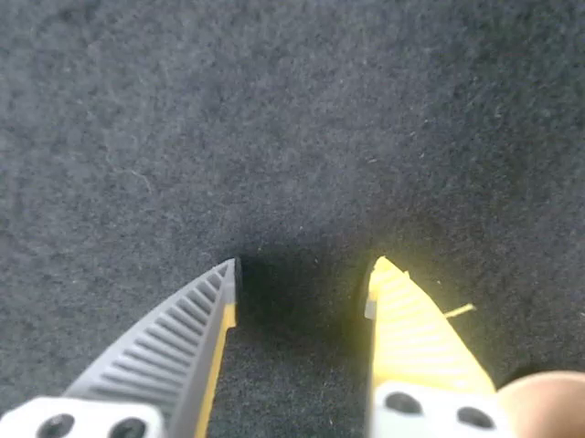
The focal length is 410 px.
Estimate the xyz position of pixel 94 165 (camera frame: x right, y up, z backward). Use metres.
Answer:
(-0.048, 0.012, -0.106)

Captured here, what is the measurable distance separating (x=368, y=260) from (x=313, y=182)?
0.097 feet

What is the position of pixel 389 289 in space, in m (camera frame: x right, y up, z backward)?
(0.027, -0.019, -0.106)

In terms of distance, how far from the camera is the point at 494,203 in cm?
11.8

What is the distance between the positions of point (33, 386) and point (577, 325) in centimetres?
17.4

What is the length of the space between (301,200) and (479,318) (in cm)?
7.1

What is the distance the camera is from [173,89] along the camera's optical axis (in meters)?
0.10

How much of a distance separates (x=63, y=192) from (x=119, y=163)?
0.055ft

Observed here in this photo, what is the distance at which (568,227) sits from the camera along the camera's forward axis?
12.2 centimetres

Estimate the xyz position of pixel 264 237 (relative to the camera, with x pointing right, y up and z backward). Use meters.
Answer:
(-0.005, -0.007, -0.116)

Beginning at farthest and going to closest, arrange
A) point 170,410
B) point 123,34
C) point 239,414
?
point 239,414, point 123,34, point 170,410

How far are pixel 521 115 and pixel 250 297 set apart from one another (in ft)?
0.29

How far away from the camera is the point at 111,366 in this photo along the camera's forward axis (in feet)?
0.27

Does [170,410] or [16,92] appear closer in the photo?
[170,410]

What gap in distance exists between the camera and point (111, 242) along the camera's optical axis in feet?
0.37

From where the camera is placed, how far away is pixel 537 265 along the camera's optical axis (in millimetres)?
126

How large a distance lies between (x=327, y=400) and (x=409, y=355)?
63mm

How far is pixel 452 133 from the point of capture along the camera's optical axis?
0.358 ft

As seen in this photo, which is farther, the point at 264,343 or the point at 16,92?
the point at 264,343

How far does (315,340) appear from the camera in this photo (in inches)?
5.14

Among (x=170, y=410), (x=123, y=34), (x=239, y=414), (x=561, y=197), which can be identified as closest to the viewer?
(x=170, y=410)

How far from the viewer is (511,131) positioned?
0.11m

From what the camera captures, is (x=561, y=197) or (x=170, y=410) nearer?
(x=170, y=410)
